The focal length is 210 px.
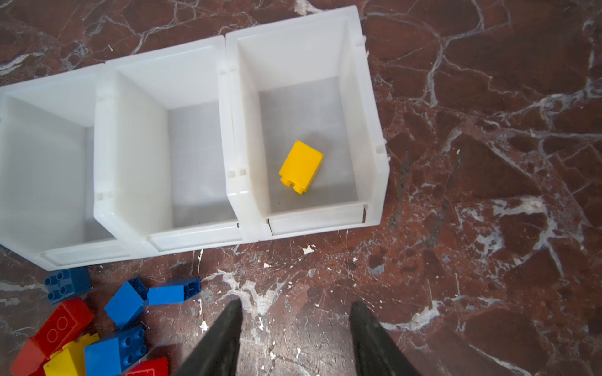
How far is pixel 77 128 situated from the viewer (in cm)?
27.9

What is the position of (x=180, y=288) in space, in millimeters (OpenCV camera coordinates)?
(-116, 95, 217)

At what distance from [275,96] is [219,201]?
0.139m

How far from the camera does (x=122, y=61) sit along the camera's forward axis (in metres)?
0.204

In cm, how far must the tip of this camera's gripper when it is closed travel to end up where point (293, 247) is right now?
14.7

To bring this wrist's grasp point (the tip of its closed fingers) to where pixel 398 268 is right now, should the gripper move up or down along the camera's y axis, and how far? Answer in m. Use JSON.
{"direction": "down", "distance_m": 0.029}

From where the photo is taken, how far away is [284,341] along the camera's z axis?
0.749ft

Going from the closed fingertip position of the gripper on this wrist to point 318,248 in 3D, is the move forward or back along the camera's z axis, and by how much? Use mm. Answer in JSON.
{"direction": "forward", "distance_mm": 144}

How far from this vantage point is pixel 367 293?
8.90 inches

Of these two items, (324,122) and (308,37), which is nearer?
(308,37)

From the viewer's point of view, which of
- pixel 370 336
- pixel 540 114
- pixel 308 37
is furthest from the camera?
pixel 540 114

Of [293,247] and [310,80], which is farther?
[310,80]

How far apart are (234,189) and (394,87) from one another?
0.719 feet

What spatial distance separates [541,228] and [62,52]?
0.647 metres

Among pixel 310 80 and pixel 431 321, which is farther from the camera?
pixel 310 80

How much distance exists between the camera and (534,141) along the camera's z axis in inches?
9.00

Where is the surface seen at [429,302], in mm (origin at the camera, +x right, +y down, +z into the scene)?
(141, 109, 218)

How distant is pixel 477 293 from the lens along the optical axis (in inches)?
8.46

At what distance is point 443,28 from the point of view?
257mm

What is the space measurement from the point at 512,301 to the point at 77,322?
459mm

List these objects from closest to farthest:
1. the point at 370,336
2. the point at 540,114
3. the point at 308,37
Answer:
the point at 370,336
the point at 308,37
the point at 540,114

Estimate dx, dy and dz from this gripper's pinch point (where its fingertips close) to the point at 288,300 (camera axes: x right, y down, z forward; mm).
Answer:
(-5, 64, 139)

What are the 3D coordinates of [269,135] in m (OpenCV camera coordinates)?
(-0.029, -0.061, 0.258)

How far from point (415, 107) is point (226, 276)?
28.7 centimetres

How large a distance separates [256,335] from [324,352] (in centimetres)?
7.4

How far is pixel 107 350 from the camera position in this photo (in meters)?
0.217

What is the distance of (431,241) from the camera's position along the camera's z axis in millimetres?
226
